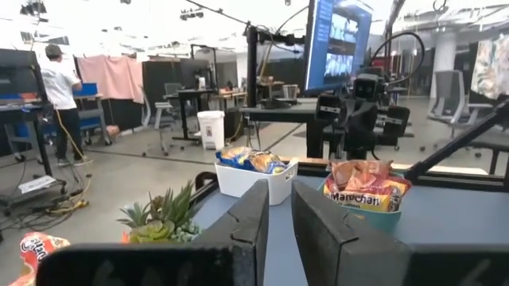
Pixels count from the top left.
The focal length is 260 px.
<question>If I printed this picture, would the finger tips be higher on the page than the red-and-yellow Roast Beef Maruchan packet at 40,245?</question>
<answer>Yes.</answer>
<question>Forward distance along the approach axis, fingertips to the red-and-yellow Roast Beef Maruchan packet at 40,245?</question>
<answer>Around 0.094 m.</answer>
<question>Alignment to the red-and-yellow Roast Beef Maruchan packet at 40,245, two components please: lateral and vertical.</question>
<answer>Left by 0.212 m, down by 0.113 m.</answer>
